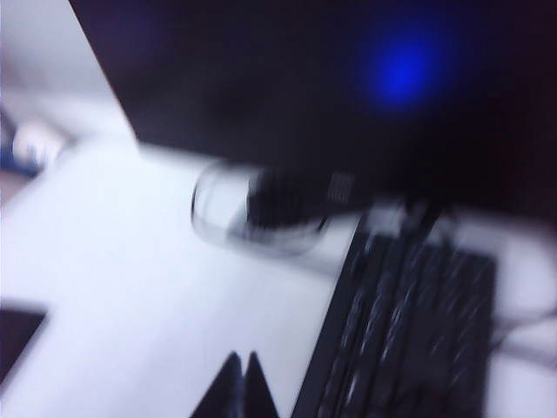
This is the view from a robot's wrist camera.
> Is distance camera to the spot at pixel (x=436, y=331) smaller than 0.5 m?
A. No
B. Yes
B. Yes
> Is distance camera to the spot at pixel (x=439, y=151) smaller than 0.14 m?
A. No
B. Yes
A. No
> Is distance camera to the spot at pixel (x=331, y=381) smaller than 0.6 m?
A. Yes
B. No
A. Yes
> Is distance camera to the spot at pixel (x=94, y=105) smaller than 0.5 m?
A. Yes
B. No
B. No
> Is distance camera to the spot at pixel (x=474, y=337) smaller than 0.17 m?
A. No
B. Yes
A. No
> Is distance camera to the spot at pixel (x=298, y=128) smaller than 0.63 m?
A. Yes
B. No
A. Yes
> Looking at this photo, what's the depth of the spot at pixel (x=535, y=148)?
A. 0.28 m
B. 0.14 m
A. 0.28 m
